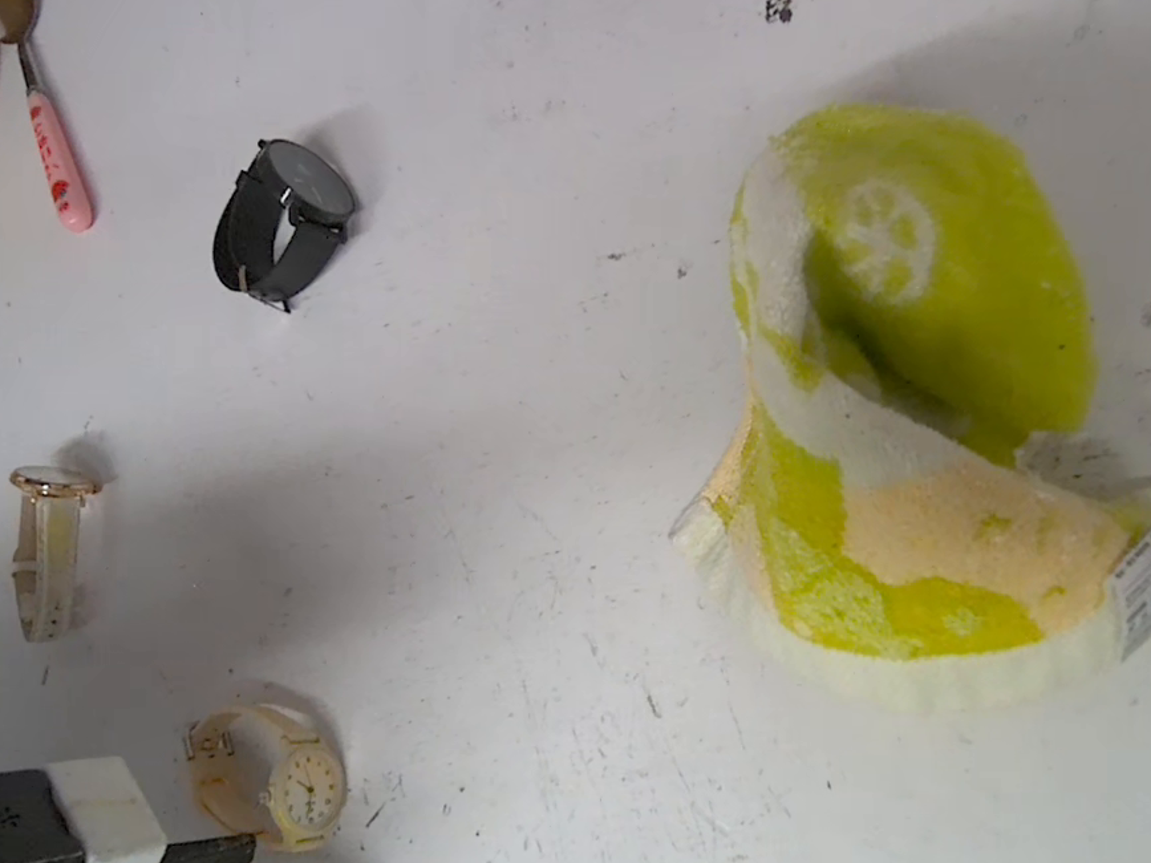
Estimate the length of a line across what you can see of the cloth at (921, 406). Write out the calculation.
True size ≈ 14.3 cm
Edges: (682, 516), (1088, 330)
Size in the image = √((1088 − 682)² + (516 − 330)²) = 447 px
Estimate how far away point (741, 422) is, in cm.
32.6
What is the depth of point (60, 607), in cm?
39.5
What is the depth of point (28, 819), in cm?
21.8
